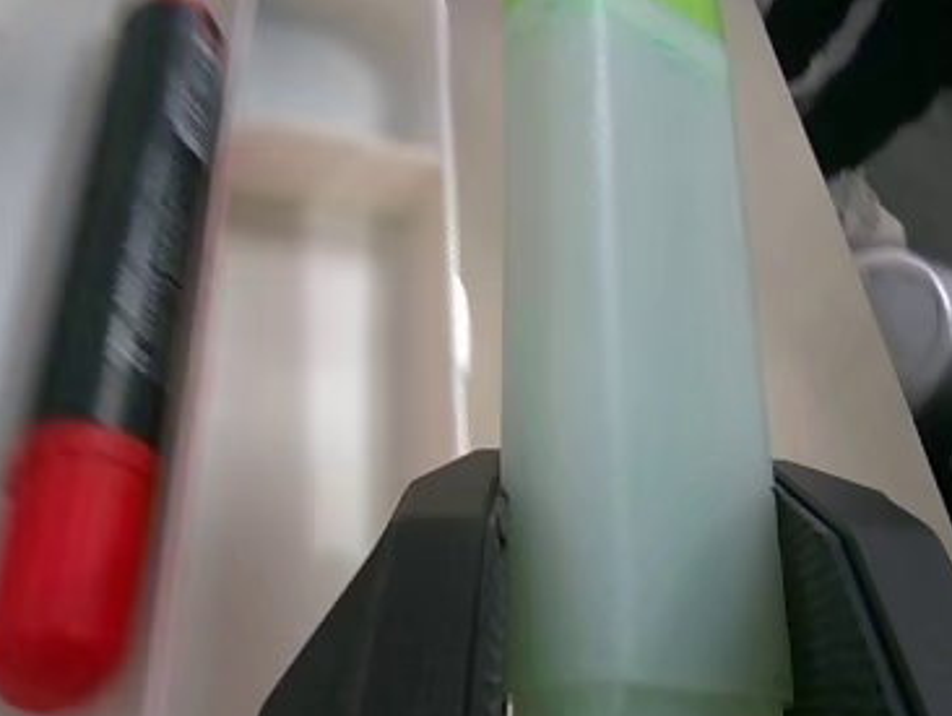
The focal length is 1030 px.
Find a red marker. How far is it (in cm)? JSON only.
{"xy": [76, 545], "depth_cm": 12.2}
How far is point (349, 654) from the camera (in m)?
0.066
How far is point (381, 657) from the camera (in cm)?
6.5
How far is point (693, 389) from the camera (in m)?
0.090
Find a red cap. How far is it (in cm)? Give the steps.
Pixel: (81, 493)
Edges: (41, 710), (98, 426)
Size in pixels = sqrt((98 - 41)**2 + (710 - 426)**2) = 290 px
True size ~ 3.5 cm
Depth = focal length * true size / size in pixels = 1030 * 3.5 / 290 = 12.4 cm
